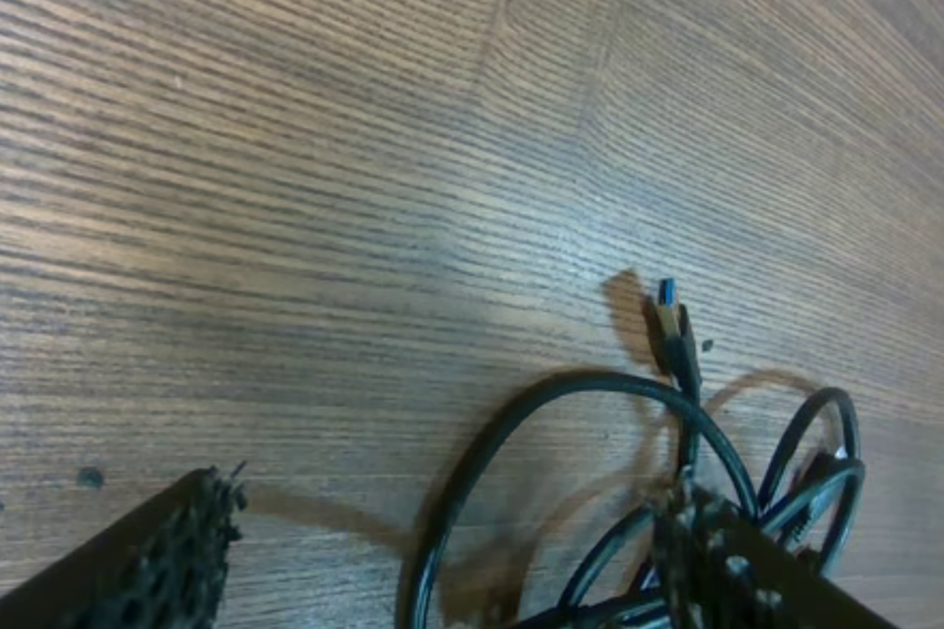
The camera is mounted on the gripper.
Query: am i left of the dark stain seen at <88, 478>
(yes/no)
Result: No.
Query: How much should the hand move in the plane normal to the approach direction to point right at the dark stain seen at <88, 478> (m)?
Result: Left: 0.068 m and down: 0.022 m.
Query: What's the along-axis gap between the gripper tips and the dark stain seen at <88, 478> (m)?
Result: 0.029 m.
